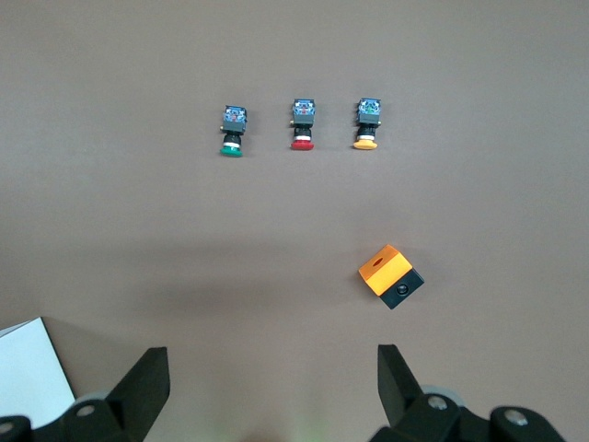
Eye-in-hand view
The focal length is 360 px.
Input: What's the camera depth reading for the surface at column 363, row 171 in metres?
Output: 0.616 metres
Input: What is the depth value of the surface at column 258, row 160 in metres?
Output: 0.616 metres
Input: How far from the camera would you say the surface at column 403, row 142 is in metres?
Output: 0.609 metres
